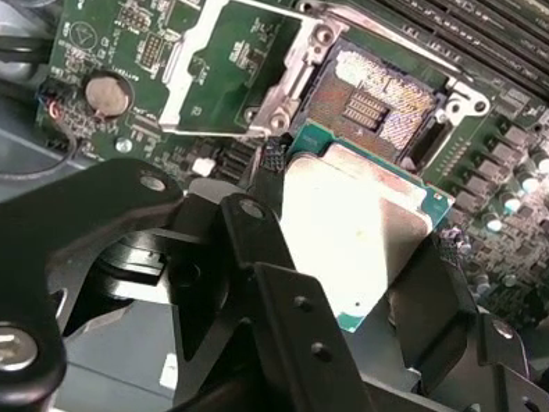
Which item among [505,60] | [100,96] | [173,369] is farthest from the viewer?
[100,96]

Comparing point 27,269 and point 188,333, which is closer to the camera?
point 27,269

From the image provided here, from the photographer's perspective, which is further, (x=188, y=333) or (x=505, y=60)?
(x=505, y=60)

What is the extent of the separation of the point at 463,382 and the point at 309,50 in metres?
0.178

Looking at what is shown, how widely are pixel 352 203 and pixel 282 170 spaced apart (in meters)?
0.020

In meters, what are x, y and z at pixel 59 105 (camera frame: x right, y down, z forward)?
(-0.100, -0.046, 0.265)

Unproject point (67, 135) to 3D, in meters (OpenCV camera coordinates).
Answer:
(-0.099, -0.033, 0.274)

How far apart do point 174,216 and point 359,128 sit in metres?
0.174

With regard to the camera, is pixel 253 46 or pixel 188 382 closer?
pixel 188 382

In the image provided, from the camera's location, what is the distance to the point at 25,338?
0.066m

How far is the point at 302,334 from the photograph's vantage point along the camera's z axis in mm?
81

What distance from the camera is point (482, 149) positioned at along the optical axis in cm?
27.3

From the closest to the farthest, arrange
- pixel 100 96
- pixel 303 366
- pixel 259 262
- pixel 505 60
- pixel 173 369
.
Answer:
1. pixel 303 366
2. pixel 259 262
3. pixel 173 369
4. pixel 505 60
5. pixel 100 96

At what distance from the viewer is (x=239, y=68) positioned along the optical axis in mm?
264

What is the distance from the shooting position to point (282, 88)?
0.840ft

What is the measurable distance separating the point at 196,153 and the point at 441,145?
12.3 centimetres

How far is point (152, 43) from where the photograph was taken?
26.1 cm

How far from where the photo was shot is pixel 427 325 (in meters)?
0.132

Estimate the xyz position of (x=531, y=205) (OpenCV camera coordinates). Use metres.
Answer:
(0.138, -0.001, 0.288)

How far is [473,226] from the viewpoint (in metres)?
0.298

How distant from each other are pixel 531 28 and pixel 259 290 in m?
0.209

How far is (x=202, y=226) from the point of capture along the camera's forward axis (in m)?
0.116

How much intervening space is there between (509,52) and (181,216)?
0.630ft
